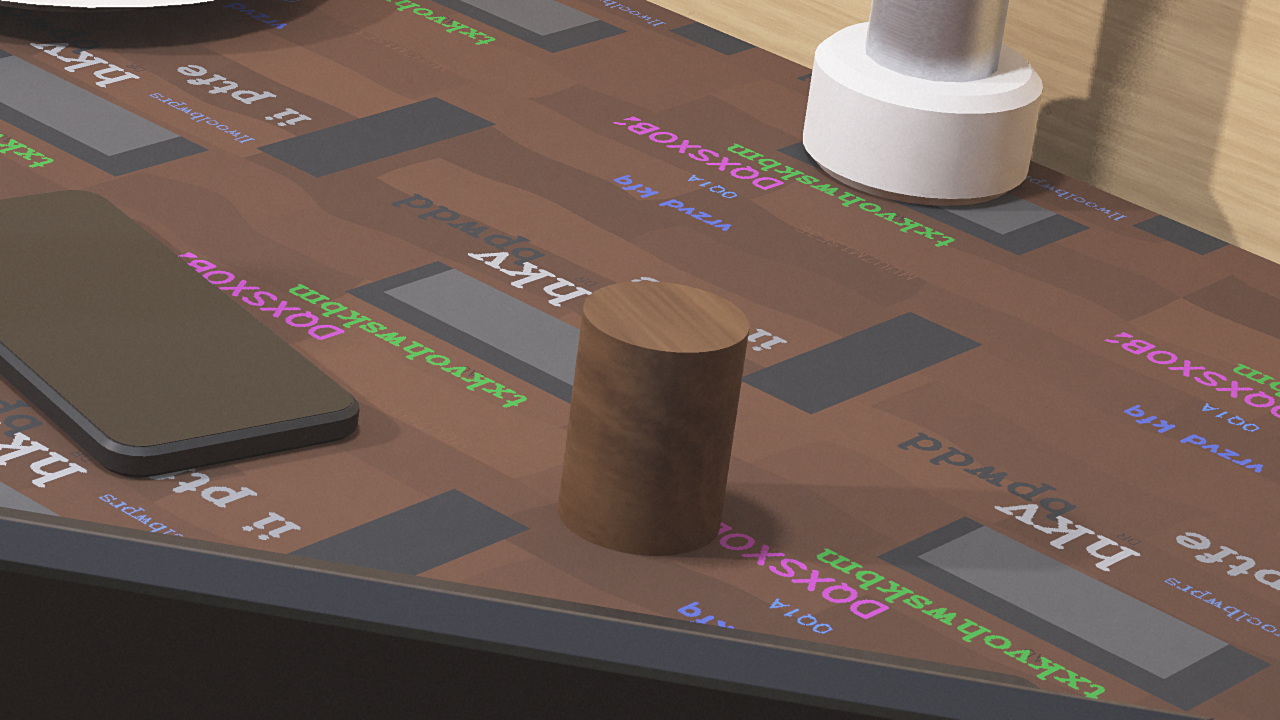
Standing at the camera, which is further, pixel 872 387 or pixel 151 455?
pixel 872 387

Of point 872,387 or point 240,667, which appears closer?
point 240,667

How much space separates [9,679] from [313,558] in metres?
0.390

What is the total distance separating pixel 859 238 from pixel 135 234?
8.40 inches

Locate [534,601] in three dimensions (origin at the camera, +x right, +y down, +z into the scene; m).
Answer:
(-0.024, 0.055, 0.906)

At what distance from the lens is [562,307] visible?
108.3 centimetres

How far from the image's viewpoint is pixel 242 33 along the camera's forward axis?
48.82 inches

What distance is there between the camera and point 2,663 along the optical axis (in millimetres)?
544

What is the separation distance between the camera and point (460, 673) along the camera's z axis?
1.725 feet

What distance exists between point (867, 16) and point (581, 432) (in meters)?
0.370

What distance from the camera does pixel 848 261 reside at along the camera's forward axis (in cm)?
113.6

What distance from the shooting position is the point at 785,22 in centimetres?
131.5

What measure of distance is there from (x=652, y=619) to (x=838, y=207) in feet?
0.953

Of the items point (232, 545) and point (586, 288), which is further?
point (586, 288)

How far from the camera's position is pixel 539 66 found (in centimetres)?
124.6

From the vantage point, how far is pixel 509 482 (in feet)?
3.232

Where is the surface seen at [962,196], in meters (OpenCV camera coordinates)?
(0.095, -0.048, 1.178)
